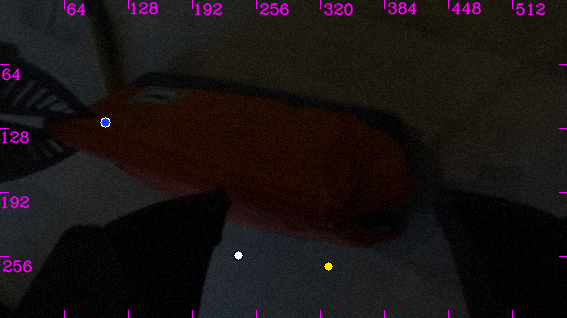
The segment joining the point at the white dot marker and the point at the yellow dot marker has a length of 2.9 inches.
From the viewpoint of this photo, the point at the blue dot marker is 10.8 inches away.
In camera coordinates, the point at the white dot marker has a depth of 13.7 inches.
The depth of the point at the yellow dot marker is 12.2 inches.
